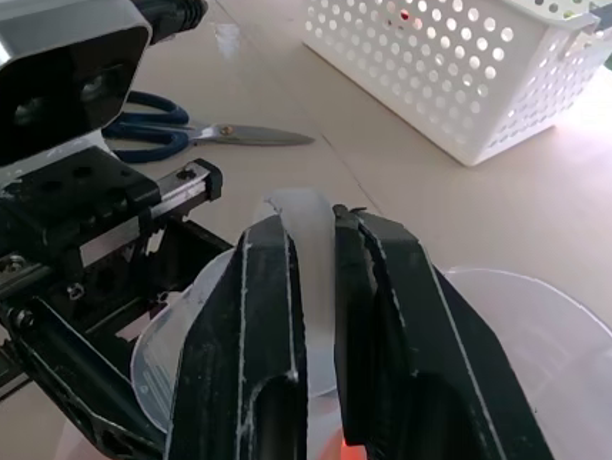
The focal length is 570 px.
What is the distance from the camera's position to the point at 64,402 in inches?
5.26

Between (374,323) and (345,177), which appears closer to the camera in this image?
(374,323)

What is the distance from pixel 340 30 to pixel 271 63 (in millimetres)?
72

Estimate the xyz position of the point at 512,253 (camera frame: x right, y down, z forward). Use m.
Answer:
(0.152, 0.017, 0.434)

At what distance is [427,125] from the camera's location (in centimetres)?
50.4

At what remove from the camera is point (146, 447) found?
11.9cm

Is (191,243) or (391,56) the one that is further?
(391,56)

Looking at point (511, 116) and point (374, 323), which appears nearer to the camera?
point (374, 323)

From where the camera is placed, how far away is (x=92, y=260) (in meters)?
0.15

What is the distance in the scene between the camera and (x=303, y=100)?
1.654 ft

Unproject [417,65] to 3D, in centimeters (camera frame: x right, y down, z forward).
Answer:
(9.4, -14.3, 49.0)

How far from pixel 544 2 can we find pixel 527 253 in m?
0.24

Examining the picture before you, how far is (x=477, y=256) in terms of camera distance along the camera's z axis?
42.2cm

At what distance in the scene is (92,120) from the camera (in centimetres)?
15.3

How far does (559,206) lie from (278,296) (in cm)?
47.0

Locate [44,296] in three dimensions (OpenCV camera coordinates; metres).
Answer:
(-0.069, 0.017, 0.142)

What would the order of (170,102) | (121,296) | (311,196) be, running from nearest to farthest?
(311,196) < (121,296) < (170,102)

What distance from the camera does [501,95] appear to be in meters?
0.45

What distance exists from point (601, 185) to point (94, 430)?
0.51 metres

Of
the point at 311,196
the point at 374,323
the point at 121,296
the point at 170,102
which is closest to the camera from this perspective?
the point at 374,323

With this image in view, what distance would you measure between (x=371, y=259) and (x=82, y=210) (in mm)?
101

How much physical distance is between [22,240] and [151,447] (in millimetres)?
69

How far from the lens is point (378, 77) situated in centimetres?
52.3
